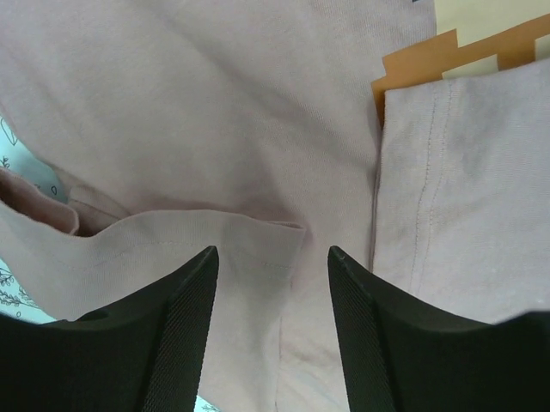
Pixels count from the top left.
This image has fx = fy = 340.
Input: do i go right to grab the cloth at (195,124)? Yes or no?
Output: no
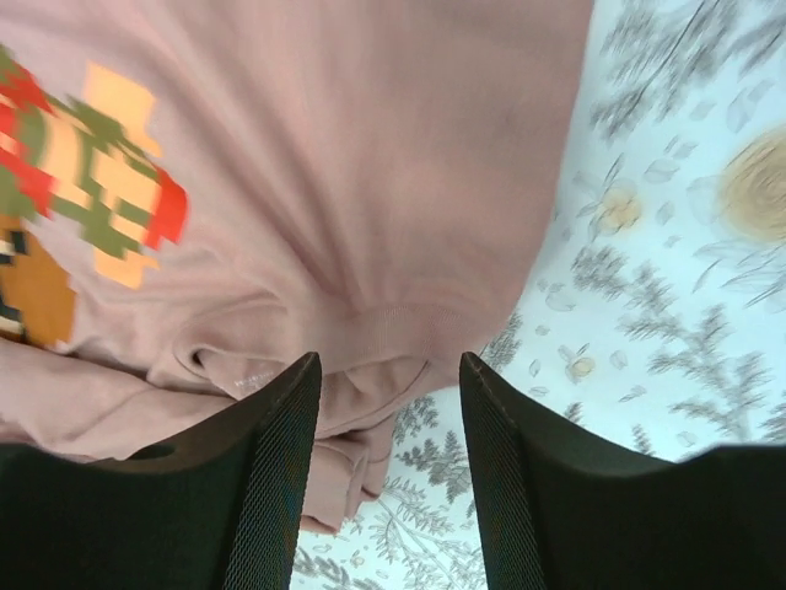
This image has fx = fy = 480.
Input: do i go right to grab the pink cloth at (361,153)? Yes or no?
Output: no
